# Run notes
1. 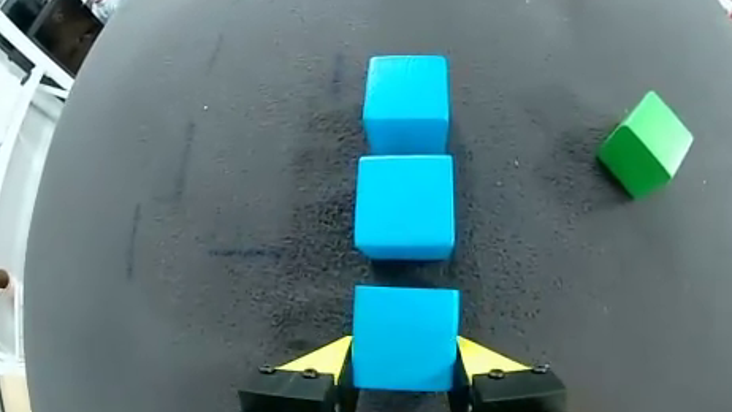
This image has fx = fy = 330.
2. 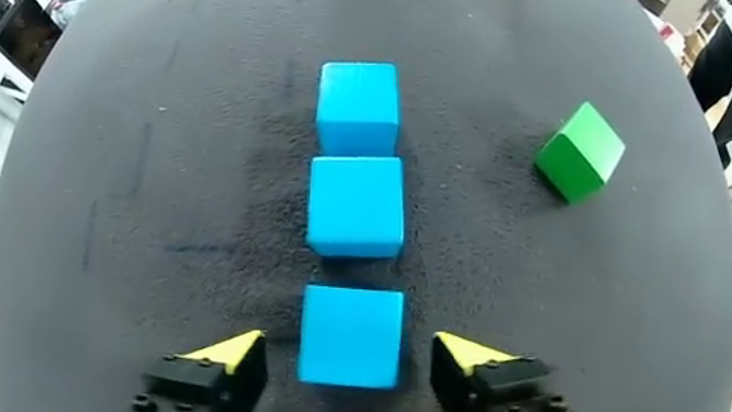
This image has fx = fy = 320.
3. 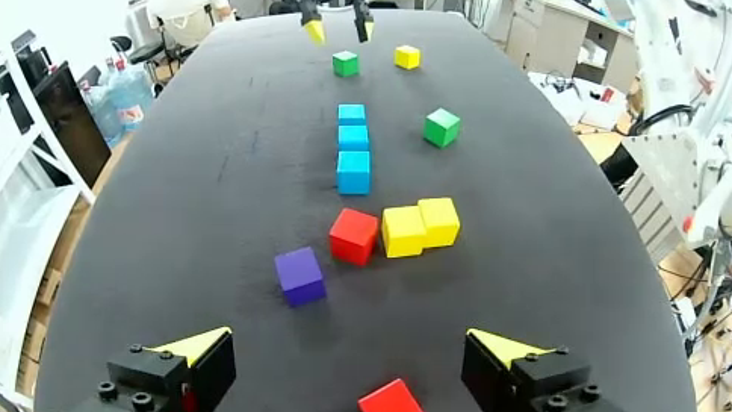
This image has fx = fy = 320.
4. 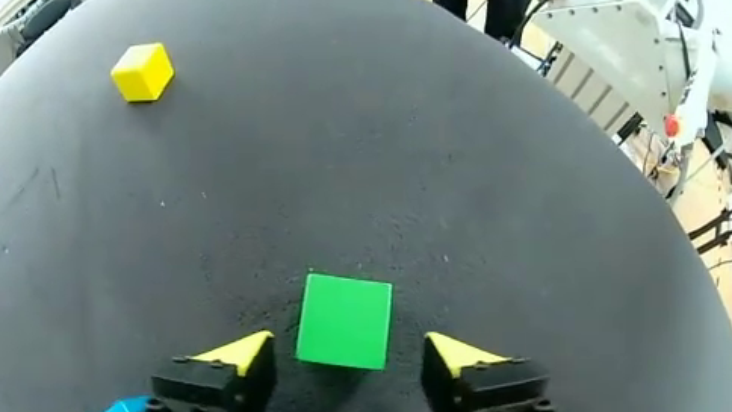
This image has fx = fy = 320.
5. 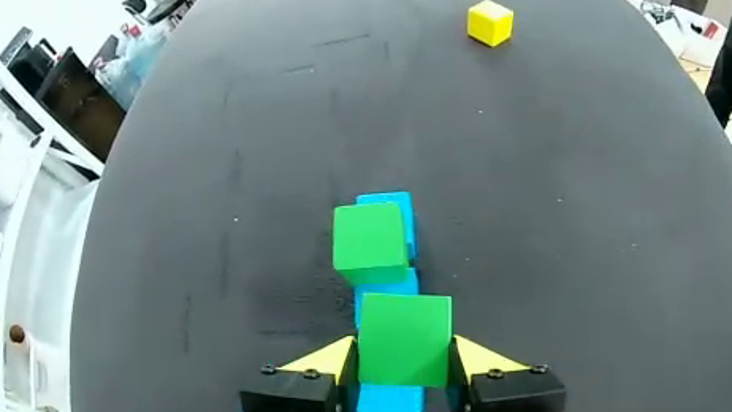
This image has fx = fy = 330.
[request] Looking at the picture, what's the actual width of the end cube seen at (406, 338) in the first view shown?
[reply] about 3.0 cm
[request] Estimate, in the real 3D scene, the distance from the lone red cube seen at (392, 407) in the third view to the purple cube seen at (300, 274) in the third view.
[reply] about 11.3 cm
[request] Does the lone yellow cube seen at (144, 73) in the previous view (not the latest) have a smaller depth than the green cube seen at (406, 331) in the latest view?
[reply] no
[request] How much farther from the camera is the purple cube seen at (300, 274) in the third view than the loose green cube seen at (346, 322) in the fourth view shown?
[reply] 12.3 cm
